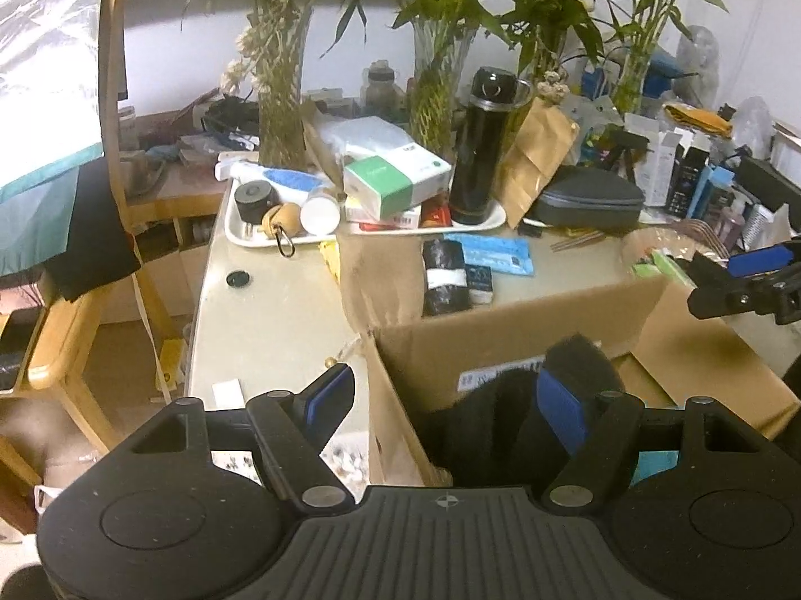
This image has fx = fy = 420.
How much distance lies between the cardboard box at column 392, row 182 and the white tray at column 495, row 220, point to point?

Approx. 0.186 m.

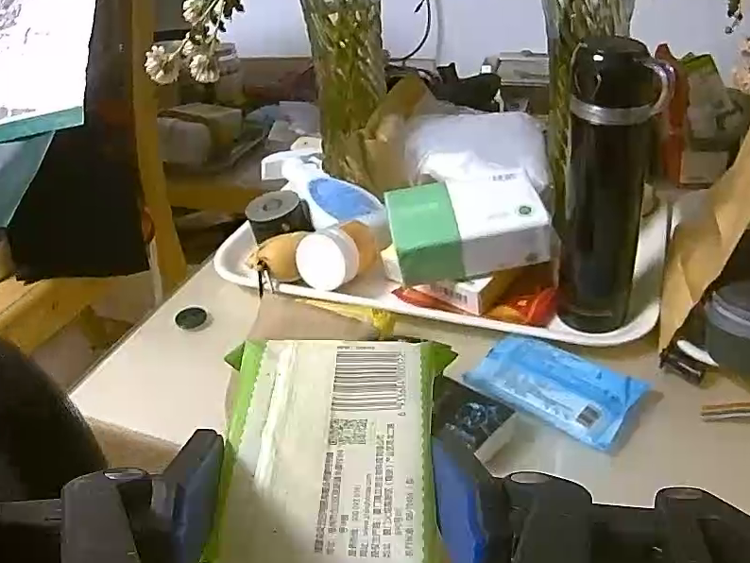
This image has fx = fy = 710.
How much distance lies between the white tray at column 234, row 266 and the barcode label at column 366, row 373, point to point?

Approx. 0.581 m.

